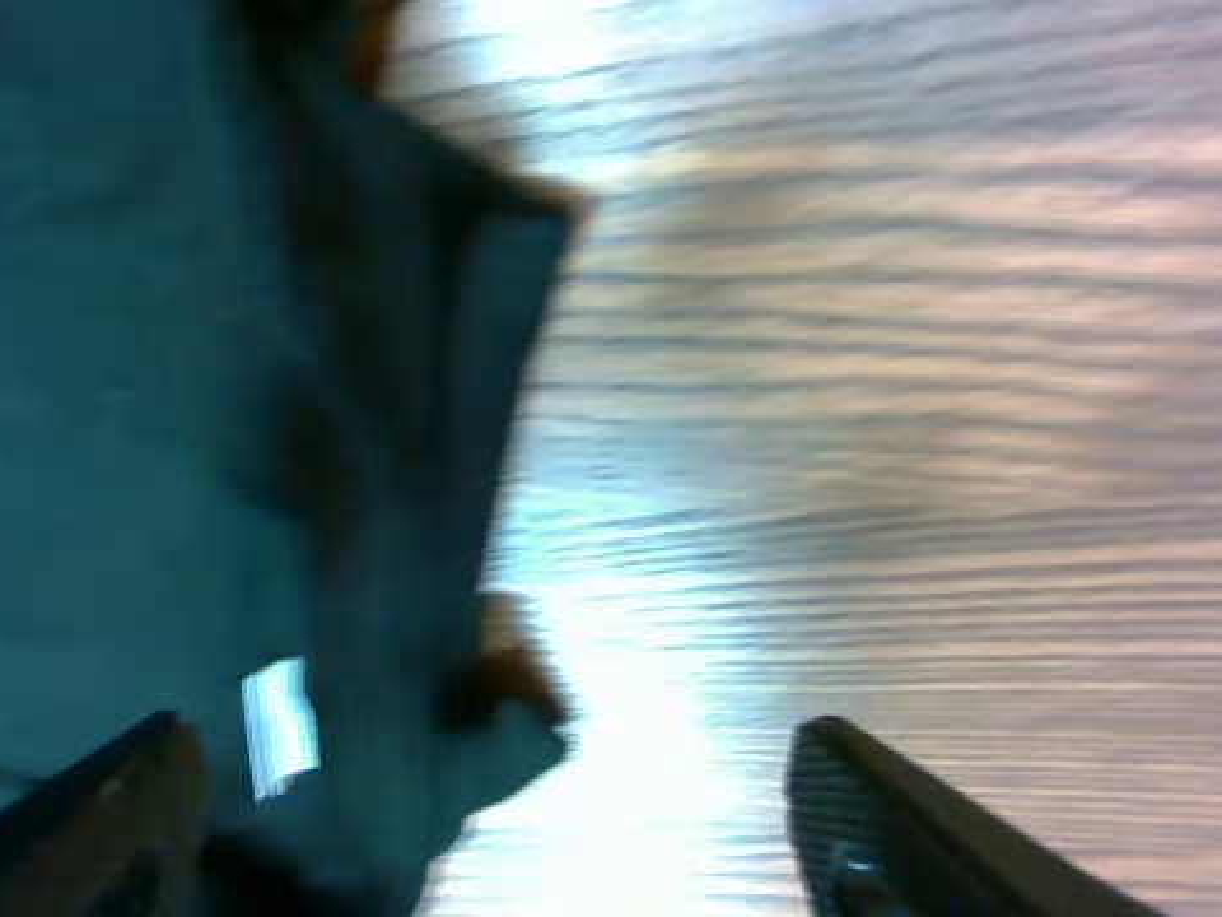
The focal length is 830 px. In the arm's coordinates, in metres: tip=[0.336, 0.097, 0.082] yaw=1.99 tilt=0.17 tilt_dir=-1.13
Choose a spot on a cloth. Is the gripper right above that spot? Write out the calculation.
Cloth: at (113, 304)
Going straight down, the gripper lands at: (568, 444)
Offset right in the image ~ -0.090 m
Offset up in the image ~ 0.030 m
Image right, in the arm's axes = (cos(yaw), sin(yaw)) = (cos(1.99), sin(1.99)) = (-0.407, 0.913)
Image up, in the arm's axes = (-sin(yaw), cos(yaw)) = (-0.913, -0.407)
Move = offset right * image right + offset up * image up = -0.090 * (-0.407, 0.913) + 0.030 * (-0.913, -0.407) = (0.009, -0.094) m
Goal = tip + move = (0.336, 0.097) + (0.009, -0.094) = (0.345, 0.003) m
Distance to move = sqrt(0.009**2 + (-0.094)**2) = 0.094 m
Lined up (within 0.02 m)? 0.094 >= 0.02, so no
